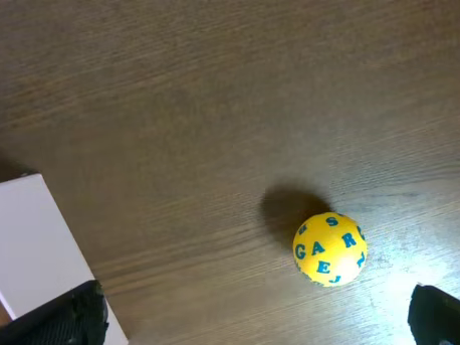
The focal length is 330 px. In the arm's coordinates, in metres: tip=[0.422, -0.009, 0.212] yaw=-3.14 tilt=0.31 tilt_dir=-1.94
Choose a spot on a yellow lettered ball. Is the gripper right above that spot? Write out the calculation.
Yellow lettered ball: at (330, 249)
Spot straight below the gripper: (236, 184)
Gap right in the image: about 0.075 m
Gap up in the image: about -0.045 m
Image right, in the arm's axes = (cos(yaw), sin(yaw)) = (cos(-3.14), sin(-3.14)) = (-1.000, -0.002)
Image up, in the arm's axes = (-sin(yaw), cos(yaw)) = (0.002, -1.000)
Move = gap right * image right + gap up * image up = 0.075 * (-1.000, -0.002) + (-0.045) * (0.002, -1.000) = (-0.075, 0.045) m
New position = tip + move = (0.422, -0.009) + (-0.075, 0.045) = (0.347, 0.036) m
Distance to move = sqrt((-0.075)^2 + 0.045^2) = 0.087 m
Lined up (within 0.02 m)? 0.087 >= 0.02, so no
